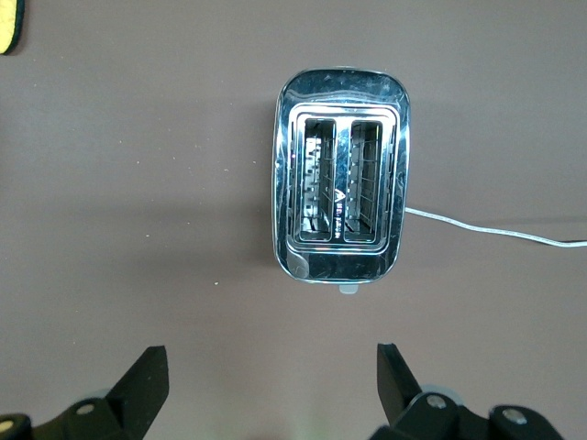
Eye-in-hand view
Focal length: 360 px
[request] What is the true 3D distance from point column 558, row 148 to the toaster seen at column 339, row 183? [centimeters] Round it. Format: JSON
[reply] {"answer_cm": 43}
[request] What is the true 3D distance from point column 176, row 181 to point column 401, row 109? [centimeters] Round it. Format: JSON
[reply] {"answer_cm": 37}
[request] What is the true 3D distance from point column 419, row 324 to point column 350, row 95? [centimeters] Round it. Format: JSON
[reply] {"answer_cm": 44}
